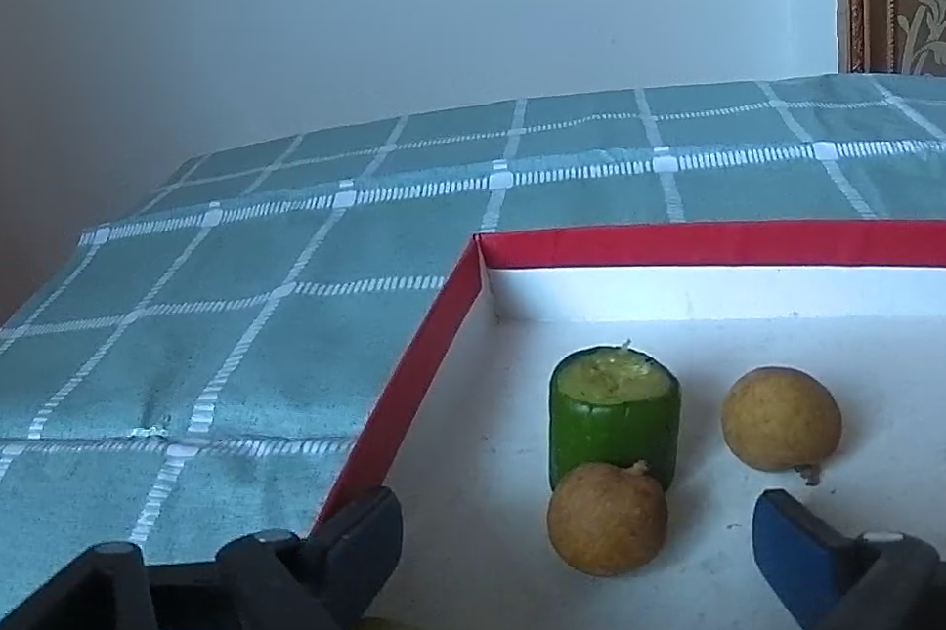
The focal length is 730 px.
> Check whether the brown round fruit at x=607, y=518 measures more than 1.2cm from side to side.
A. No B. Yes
B.
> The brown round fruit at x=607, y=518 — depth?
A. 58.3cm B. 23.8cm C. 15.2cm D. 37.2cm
C.
